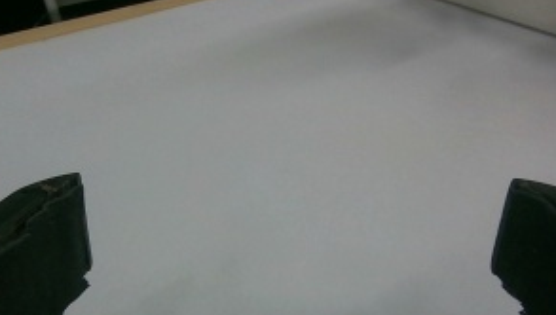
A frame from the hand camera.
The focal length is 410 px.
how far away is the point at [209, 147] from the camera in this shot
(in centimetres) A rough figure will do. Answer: 25cm
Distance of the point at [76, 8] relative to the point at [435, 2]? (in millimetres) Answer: 1585mm
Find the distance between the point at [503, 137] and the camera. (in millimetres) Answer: 265mm
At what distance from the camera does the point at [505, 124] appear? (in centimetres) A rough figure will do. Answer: 28cm
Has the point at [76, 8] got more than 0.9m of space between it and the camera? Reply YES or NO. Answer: YES
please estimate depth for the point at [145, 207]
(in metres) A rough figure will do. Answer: 0.21m
